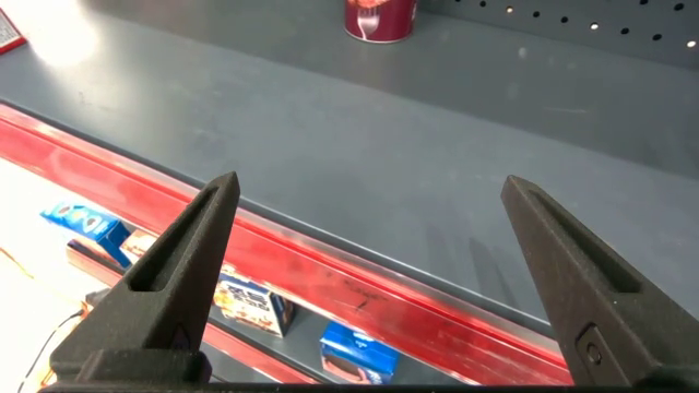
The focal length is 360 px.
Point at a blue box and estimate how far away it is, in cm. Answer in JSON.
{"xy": [360, 359], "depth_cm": 40.9}
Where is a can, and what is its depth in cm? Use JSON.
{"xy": [379, 20], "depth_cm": 31.3}
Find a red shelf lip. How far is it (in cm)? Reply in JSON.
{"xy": [472, 344], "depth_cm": 18.1}
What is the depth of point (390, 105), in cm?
27.2
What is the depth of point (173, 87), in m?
0.279
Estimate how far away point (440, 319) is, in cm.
18.2
